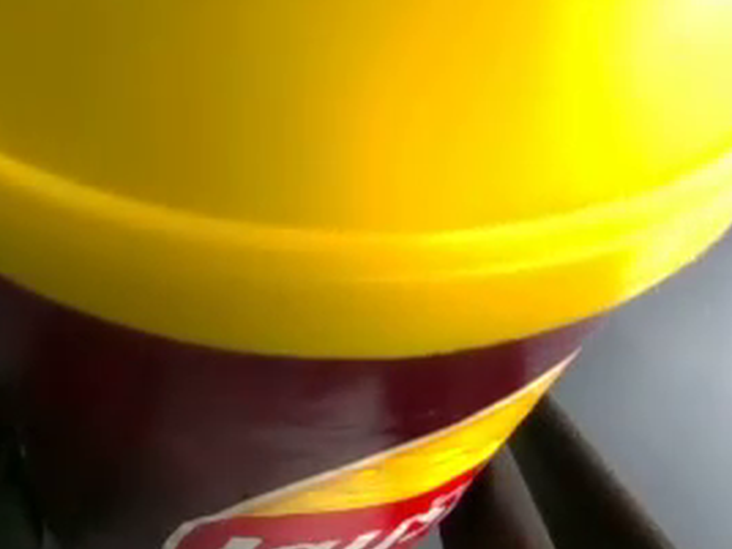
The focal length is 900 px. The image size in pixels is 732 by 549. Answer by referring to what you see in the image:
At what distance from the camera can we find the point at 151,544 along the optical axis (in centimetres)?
7.4

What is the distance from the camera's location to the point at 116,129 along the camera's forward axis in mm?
44

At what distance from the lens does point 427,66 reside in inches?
1.92

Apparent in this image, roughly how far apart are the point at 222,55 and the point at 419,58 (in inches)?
0.40

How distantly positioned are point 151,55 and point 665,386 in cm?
26.8

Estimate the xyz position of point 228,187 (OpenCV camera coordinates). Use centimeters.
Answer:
(-0.7, -0.4, 4.4)

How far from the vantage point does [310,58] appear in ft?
0.156

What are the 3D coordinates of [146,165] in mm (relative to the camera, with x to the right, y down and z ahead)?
(-11, -5, 44)

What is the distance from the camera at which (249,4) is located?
0.157 feet

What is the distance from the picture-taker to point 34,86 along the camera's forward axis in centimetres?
4.4

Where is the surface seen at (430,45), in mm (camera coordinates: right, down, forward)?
(3, -12, 49)

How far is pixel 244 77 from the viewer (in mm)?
46

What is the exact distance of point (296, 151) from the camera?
4.5 centimetres

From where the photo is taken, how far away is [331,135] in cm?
4.6
